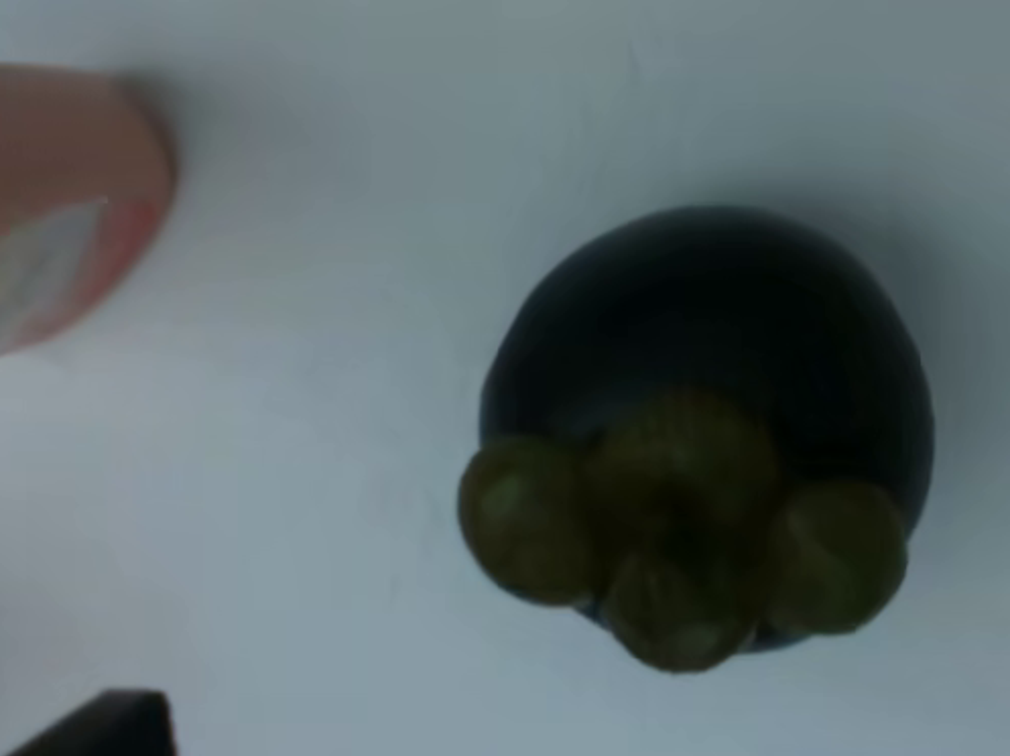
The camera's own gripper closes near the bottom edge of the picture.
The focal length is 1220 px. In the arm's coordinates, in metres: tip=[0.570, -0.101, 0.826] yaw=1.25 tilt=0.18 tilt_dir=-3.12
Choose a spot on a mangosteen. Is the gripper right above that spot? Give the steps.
Mangosteen: pixel (702, 433)
Going straight down, the gripper lands at: (678, 640)
Offset right in the image ≈ 0.003 m
Offset up in the image ≈ 0.025 m
Image right, in the arm's axes = (cos(yaw), sin(yaw)) = (cos(1.25), sin(1.25)) = (0.315, 0.949)
Image up, in the arm's axes = (-sin(yaw), cos(yaw)) = (-0.949, 0.315)
Move = offset right × image right + offset up × image up = 0.003 × (0.315, 0.949) + 0.025 × (-0.949, 0.315) = (-0.023, 0.011) m
New position = tip + move = (0.570, -0.101) + (-0.023, 0.011) = (0.547, -0.090) m
Length of the move = √((-0.023)² + 0.011²) = 0.025 m
Lined up (within 0.02 m)? 0.025 ≥ 0.02, so no
